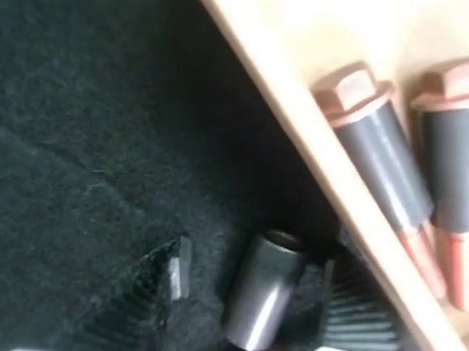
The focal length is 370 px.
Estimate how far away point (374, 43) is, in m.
0.099
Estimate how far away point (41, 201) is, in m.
0.113
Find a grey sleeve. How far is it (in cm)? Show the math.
Location: (264, 287)
Edge pixels: (237, 346), (288, 234)
Size in pixels = √((288 − 237)² + (346 − 234)²) = 123 px
Real size ≈ 3.7 cm
Depth = focal length × real size ÷ size in pixels = 370 × 3.7 ÷ 123 = 11.1 cm
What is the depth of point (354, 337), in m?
0.083
